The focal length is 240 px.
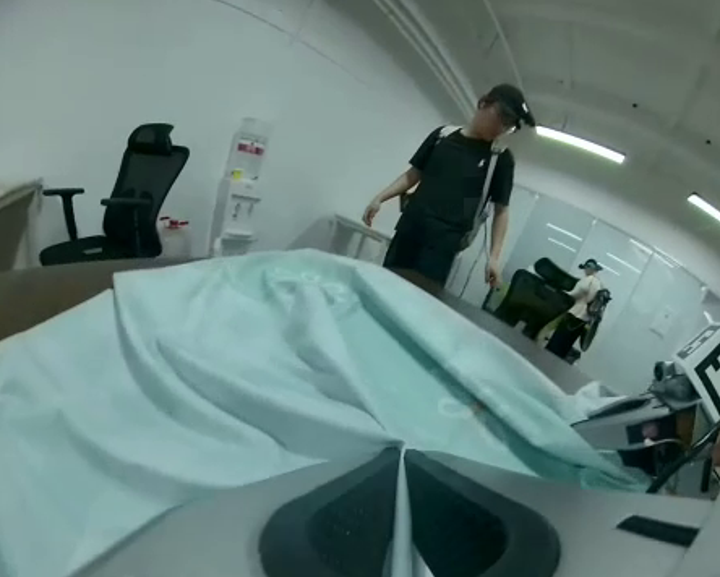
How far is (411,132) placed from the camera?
9.645 ft

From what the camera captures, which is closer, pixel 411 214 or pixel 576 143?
pixel 411 214

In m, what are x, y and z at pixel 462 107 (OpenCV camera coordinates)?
(1.264, -2.489, 2.821)

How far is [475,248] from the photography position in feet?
13.900

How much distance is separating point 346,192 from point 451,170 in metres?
1.894

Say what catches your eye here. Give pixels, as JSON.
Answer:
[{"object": "pale green tablecloth", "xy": [286, 355]}]

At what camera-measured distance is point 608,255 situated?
275.1 centimetres

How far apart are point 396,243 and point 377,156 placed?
2.059 metres

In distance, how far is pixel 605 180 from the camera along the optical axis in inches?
107.71

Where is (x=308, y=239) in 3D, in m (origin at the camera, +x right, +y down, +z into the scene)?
(-0.562, -0.546, 2.739)

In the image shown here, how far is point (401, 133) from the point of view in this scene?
2861 millimetres

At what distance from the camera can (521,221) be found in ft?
12.184

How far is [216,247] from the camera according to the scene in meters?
1.751

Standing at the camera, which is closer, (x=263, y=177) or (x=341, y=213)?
(x=263, y=177)

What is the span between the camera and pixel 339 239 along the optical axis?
2976mm

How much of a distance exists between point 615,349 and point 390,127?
4617mm

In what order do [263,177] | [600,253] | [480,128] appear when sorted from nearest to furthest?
[480,128]
[263,177]
[600,253]

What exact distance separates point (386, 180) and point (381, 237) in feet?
4.015
